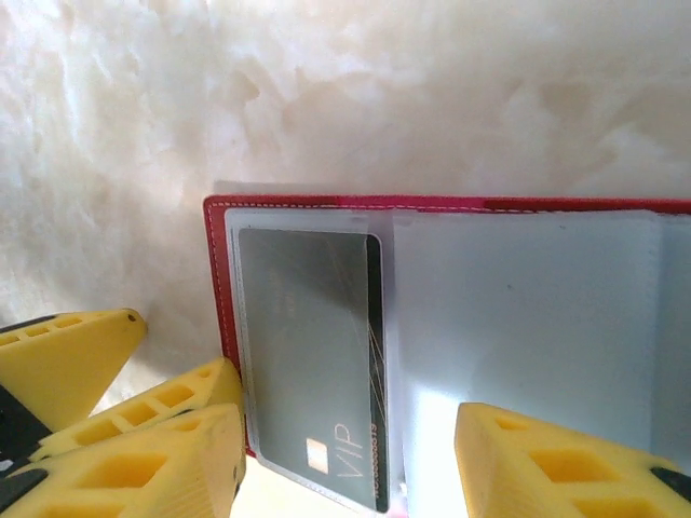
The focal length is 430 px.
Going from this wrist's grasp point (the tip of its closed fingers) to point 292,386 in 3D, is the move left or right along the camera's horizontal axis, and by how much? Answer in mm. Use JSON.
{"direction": "left", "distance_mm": 19}

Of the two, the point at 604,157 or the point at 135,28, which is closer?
the point at 604,157

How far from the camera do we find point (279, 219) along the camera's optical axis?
0.134m

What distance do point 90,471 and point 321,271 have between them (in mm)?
77

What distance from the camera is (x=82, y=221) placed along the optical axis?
22.5 cm

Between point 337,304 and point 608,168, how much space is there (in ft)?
0.250

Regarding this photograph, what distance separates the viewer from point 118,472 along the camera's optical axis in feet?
0.234

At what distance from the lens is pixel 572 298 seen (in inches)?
3.63

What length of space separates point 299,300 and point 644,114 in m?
0.099

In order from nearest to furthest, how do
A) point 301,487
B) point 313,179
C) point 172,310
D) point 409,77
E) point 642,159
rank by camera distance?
point 642,159 → point 409,77 → point 313,179 → point 301,487 → point 172,310

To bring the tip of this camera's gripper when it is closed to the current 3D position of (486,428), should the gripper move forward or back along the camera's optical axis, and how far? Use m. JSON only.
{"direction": "back", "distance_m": 0.017}

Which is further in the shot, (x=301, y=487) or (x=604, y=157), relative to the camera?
(x=301, y=487)

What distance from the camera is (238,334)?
15.8cm

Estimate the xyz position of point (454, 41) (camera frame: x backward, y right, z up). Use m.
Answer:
(-0.099, 0.025, 0.052)

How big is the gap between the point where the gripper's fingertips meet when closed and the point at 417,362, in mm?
32

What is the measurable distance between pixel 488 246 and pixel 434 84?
0.042 m

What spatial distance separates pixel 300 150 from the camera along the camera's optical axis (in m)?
0.132

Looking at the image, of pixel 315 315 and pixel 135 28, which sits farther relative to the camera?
pixel 135 28

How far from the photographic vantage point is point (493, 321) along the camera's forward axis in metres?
0.103

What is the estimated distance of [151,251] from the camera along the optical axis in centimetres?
19.2

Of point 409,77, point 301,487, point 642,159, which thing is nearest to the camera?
point 642,159

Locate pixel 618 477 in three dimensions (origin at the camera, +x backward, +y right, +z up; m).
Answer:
(-0.062, 0.040, -0.031)

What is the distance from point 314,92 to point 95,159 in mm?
138

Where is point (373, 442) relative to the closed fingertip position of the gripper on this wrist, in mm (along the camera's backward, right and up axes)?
(-37, 8, -20)

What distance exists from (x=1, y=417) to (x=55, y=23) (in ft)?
0.586

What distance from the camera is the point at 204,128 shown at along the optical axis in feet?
0.508

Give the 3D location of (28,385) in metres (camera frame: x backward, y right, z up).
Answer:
(-0.173, -0.131, -0.050)
